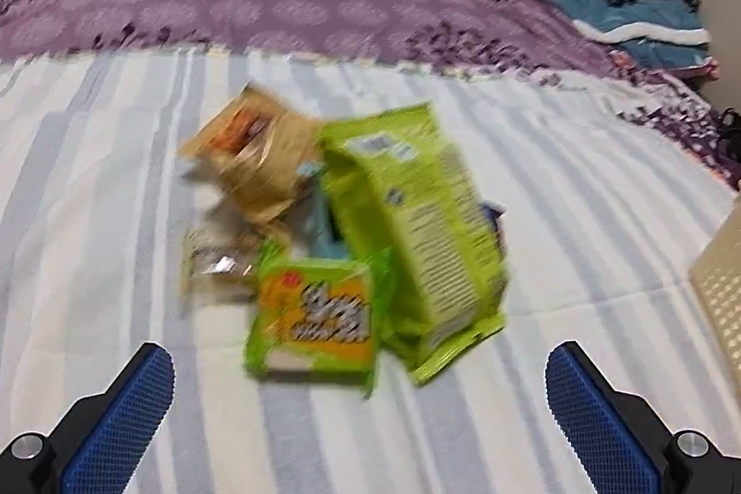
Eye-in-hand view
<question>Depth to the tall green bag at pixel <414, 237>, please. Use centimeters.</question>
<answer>Approx. 24.0 cm.</answer>
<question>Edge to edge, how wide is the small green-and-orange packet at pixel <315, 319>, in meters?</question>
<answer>Approx. 0.061 m.</answer>
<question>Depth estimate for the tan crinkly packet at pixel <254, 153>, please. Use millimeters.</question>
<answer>Approx. 288 mm.</answer>
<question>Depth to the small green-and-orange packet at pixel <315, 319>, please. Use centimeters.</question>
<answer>Approx. 23.5 cm.</answer>
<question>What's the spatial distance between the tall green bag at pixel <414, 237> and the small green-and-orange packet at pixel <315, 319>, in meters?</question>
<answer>Approx. 0.066 m.</answer>
